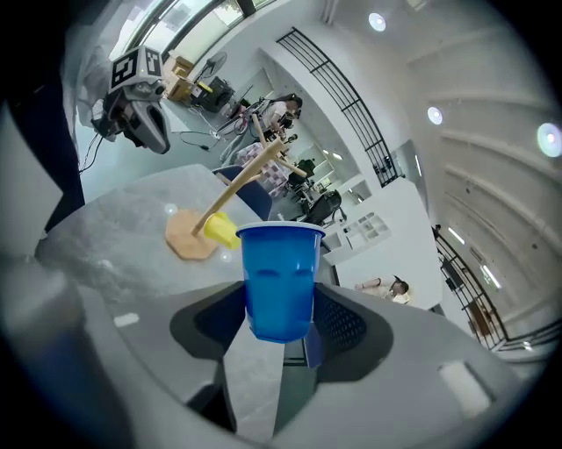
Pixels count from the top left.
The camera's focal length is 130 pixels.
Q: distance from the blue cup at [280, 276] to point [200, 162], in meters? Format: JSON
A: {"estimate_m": 2.14}
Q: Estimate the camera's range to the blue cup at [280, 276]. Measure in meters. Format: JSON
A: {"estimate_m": 0.08}
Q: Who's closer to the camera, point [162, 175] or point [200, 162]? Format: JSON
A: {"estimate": "point [162, 175]"}
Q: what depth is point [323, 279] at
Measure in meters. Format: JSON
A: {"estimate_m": 2.79}
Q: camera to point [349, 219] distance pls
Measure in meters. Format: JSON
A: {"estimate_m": 4.31}
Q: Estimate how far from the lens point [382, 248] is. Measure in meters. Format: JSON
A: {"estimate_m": 2.87}
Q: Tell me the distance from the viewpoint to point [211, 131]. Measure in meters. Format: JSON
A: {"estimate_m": 2.34}
